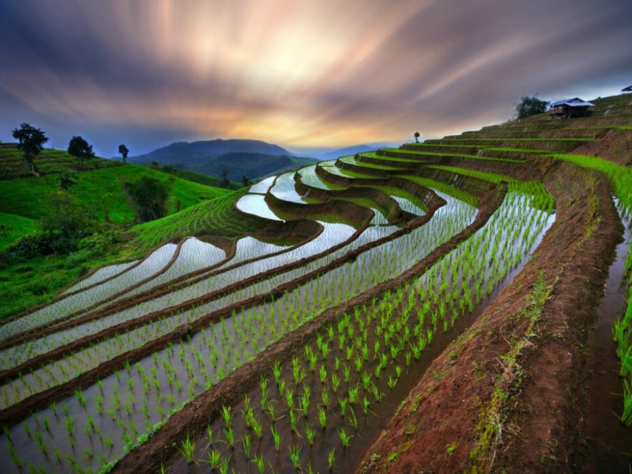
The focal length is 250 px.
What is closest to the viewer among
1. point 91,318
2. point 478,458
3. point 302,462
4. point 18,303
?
point 478,458

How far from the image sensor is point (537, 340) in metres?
2.74

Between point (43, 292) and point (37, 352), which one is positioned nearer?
point (37, 352)

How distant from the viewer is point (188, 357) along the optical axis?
5.53 meters

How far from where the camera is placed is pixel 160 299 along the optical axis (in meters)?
9.46

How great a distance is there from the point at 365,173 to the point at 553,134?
1793 cm

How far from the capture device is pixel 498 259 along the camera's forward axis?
22.8 ft

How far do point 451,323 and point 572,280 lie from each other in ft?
6.76

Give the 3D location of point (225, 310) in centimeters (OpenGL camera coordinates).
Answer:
(-236, -195, -686)

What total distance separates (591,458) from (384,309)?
3903 millimetres

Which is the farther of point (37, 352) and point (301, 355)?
point (37, 352)

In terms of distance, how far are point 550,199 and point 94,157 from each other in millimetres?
86106

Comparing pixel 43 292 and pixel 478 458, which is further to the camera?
pixel 43 292

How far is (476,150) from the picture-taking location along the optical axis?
965 inches

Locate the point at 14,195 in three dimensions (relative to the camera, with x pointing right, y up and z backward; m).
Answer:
(-40.98, 5.68, -36.90)

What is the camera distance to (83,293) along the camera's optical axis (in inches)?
526

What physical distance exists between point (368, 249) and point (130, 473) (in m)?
8.57

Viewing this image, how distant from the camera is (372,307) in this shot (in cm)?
592

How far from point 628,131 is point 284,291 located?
21.4 metres

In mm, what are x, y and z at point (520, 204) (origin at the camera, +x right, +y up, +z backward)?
(9140, 1449, -10758)

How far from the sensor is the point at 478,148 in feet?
79.8

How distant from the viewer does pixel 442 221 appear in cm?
1146

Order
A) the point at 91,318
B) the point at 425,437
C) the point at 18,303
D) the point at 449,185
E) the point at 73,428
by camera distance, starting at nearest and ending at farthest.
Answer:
the point at 425,437
the point at 73,428
the point at 91,318
the point at 18,303
the point at 449,185
